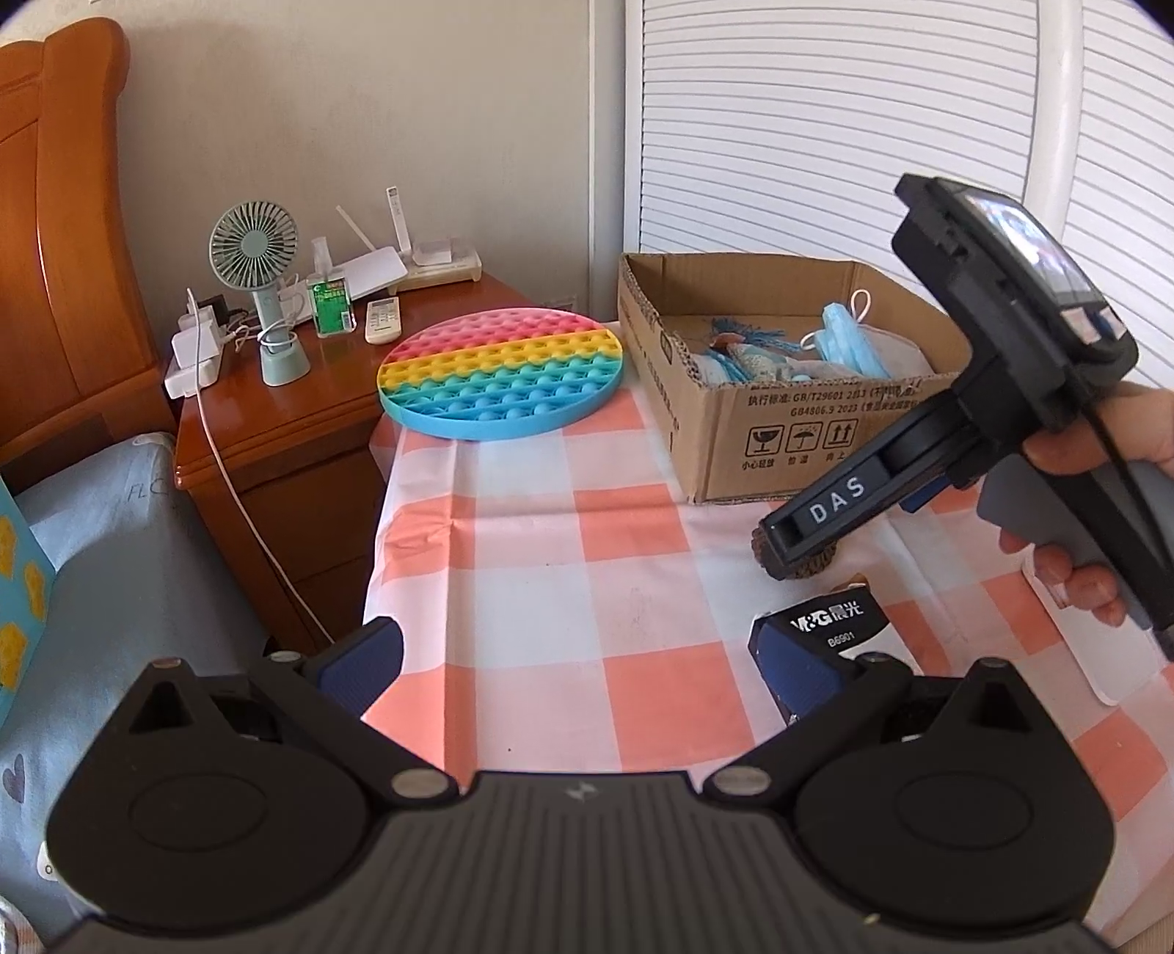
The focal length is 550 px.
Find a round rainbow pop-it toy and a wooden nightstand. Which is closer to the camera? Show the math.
Round rainbow pop-it toy: at (507, 372), depth ≈ 40.6 cm
Wooden nightstand: at (303, 472), depth ≈ 52.4 cm
Compare the depths: 40.6 < 52.4
Closer: round rainbow pop-it toy
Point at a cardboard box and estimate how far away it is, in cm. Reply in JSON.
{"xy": [739, 442], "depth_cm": 27.6}
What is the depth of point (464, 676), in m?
0.226
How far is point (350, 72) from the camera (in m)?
0.600
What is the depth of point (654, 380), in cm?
35.1
